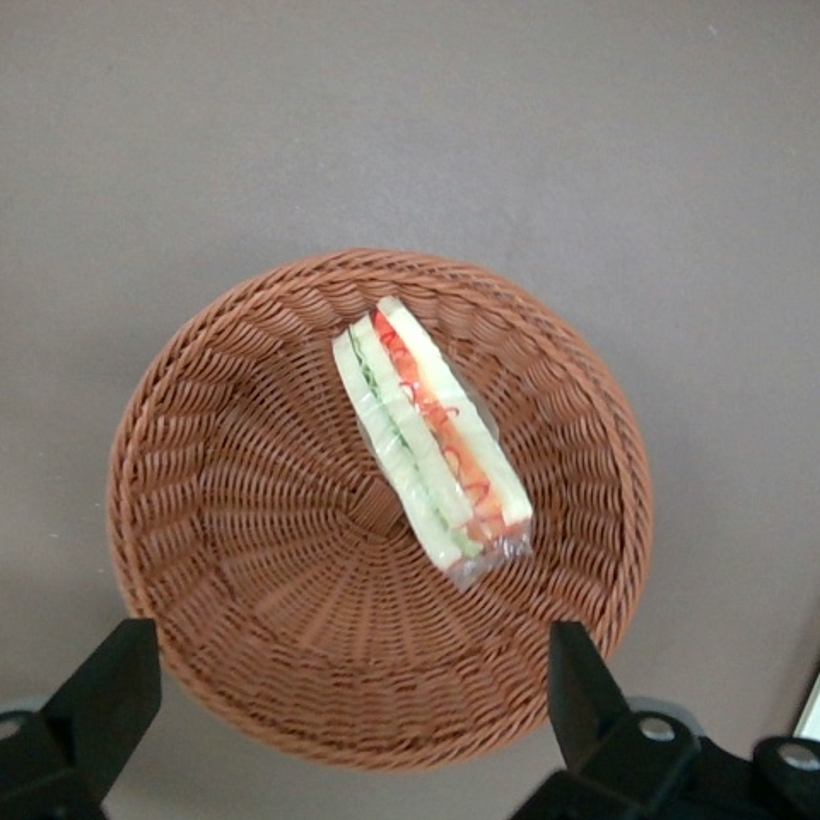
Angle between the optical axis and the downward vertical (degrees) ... 9
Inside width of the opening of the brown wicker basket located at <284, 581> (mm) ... 273
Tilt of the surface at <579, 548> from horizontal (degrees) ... 64
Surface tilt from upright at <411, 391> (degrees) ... 47
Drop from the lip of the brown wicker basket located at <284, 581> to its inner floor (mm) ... 44
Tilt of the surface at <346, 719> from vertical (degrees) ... 35
